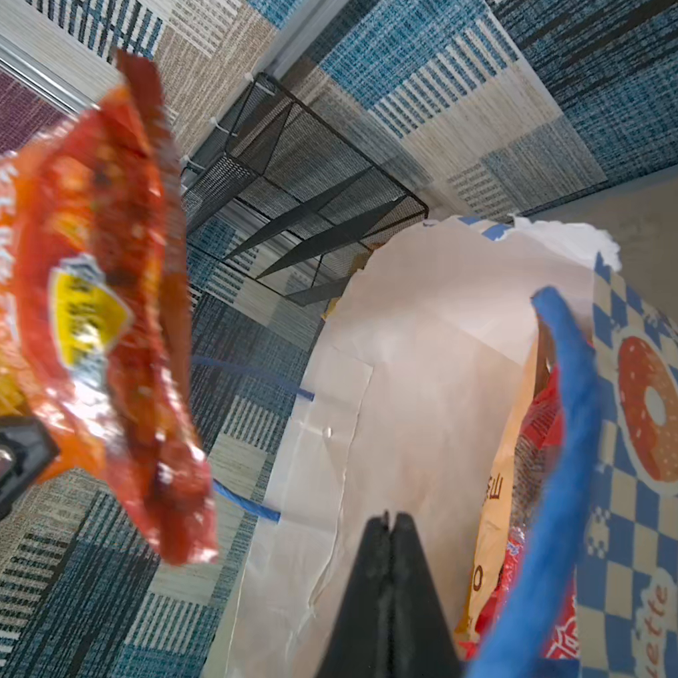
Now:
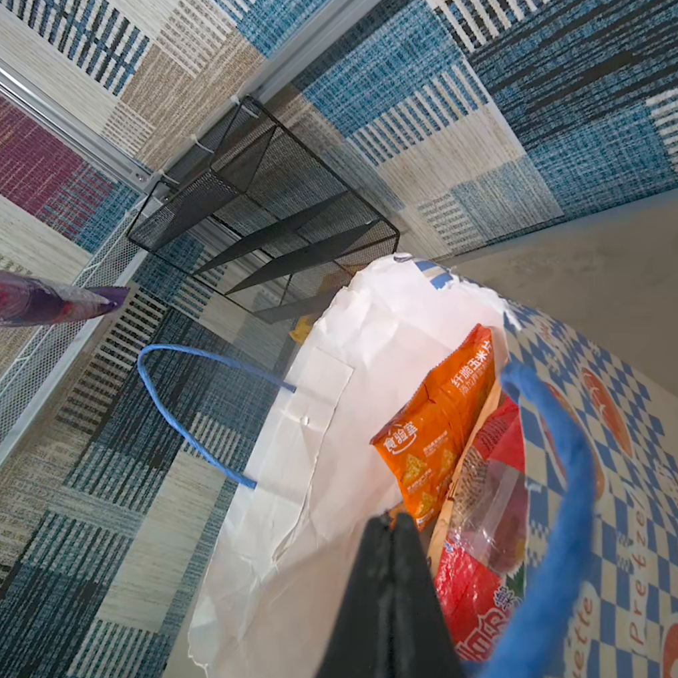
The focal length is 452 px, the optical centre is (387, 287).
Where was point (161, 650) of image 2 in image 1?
[211, 622]
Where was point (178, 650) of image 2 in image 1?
[226, 623]
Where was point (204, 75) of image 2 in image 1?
[220, 54]
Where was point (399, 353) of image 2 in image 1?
[419, 341]
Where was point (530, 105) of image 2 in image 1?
[566, 59]
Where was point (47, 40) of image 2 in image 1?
[67, 31]
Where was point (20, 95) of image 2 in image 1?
[49, 90]
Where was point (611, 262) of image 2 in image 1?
[662, 231]
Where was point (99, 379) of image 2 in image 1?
hidden
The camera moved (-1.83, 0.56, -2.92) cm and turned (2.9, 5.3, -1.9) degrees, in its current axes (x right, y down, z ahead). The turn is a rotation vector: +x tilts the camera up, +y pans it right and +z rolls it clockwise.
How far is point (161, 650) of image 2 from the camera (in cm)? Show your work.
Match in image 1: (211, 622)
Lens distortion: small, but non-square pixels can throw off triangulation
Depth by eye ≈ 77.4 cm
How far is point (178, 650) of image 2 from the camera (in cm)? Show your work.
Match in image 1: (226, 623)
Lens distortion: small, but non-square pixels can throw off triangulation
Depth by eye ≈ 76.7 cm
